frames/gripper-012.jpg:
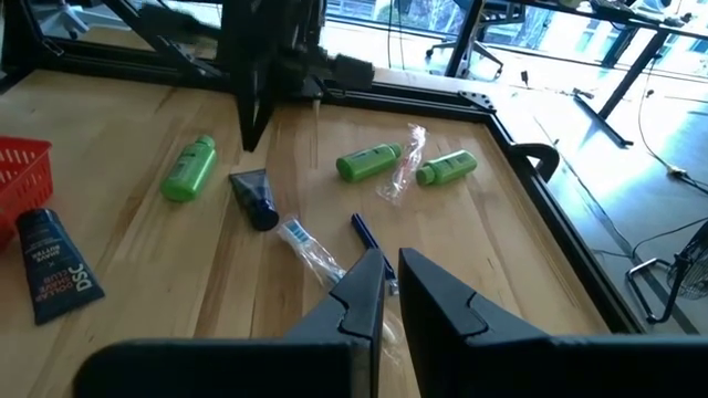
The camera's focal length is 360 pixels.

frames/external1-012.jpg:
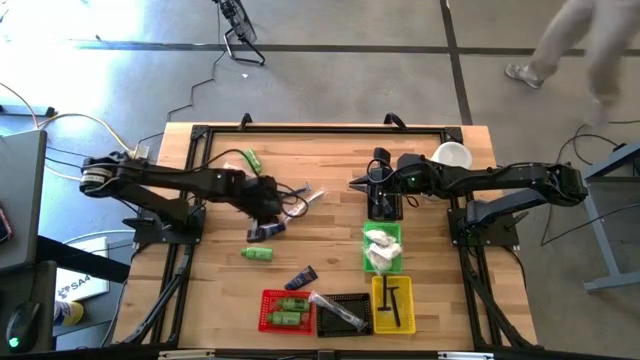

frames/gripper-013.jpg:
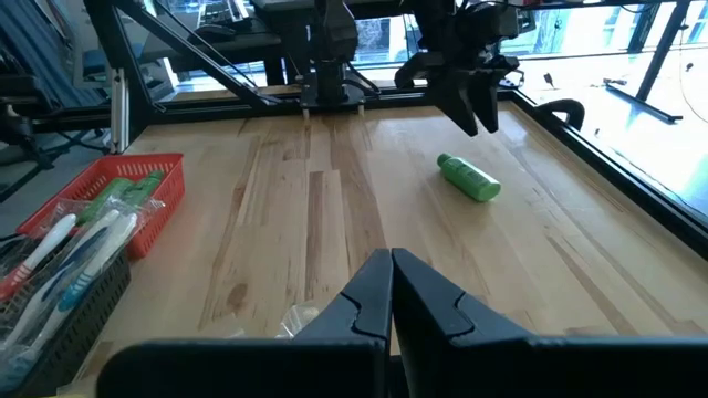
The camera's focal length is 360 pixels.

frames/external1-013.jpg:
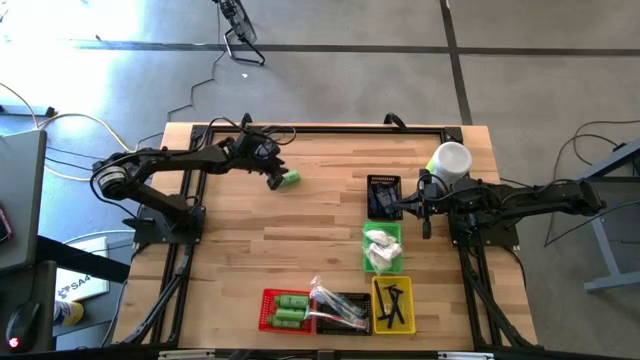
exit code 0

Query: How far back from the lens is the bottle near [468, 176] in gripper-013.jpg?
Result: 0.460 m
